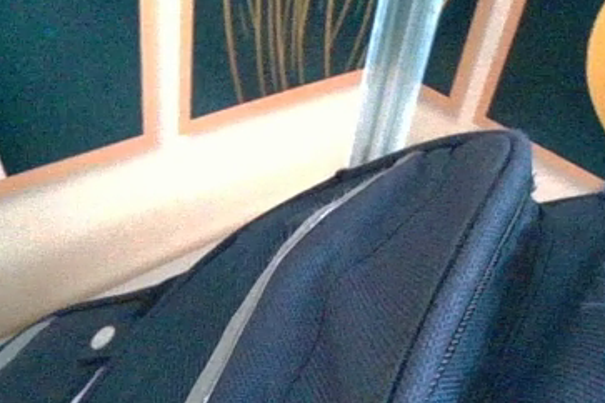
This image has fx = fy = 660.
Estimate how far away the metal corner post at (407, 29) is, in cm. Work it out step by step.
Physical span ≈ 5.8 cm
Endpoints: (374, 21), (434, 37)
Span in the image = √((434 - 374)² + (37 - 21)²) = 62 px
Depth = focal length × physical span / span in the image = 660 × 5.8 / 62 = 61.7 cm
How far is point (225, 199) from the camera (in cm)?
59.6
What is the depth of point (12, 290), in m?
0.47
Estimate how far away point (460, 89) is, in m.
0.63
